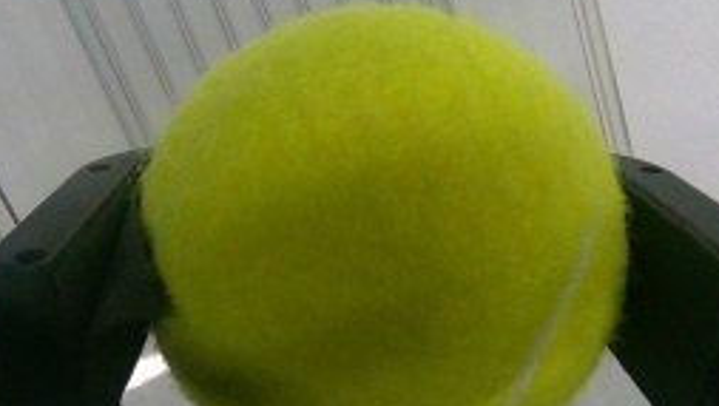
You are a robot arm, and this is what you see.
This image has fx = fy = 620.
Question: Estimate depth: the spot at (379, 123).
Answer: 7.8 centimetres

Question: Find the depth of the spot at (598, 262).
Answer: 8.5 centimetres

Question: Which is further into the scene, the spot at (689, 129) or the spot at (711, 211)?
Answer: the spot at (689, 129)

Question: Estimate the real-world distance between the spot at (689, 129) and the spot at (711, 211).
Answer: 11.7 centimetres

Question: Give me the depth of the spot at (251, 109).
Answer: 8.4 centimetres

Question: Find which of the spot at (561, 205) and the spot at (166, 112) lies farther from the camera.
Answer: the spot at (166, 112)

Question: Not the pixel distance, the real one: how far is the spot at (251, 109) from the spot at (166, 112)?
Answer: 8.3 centimetres

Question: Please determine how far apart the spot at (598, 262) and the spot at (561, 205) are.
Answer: 1.1 centimetres

